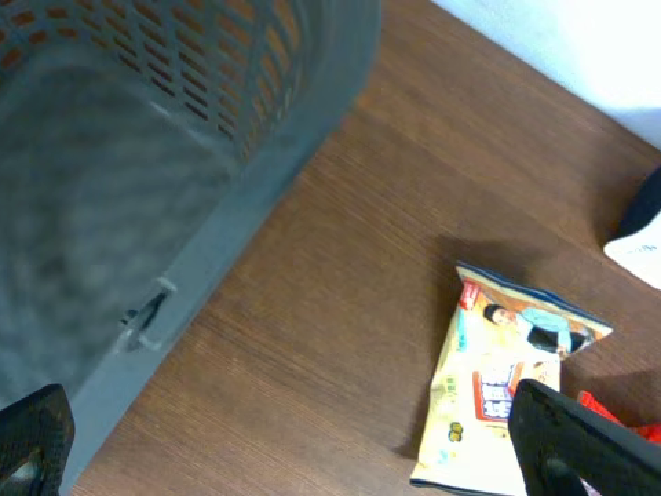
Question: How far away from the viewer does the spot at [547, 207] sit (metres)? Leave out the unit.
Answer: 0.487

Question: Say how far the spot at [506, 294] is from the spot at [547, 207]. (Unit: metres) Leave out the unit.
Answer: 0.140

Question: What's the depth of the spot at [485, 274] in this frame (metres)? Leave out the unit.
Answer: 0.412

Question: What's the range from the camera to the spot at [503, 218] (metres)? Leave out the unit.
Answer: 0.477

Question: how far is the spot at [503, 218] from the spot at [485, 274] in real life
(Unit: metres) Leave out the unit.
Answer: 0.094

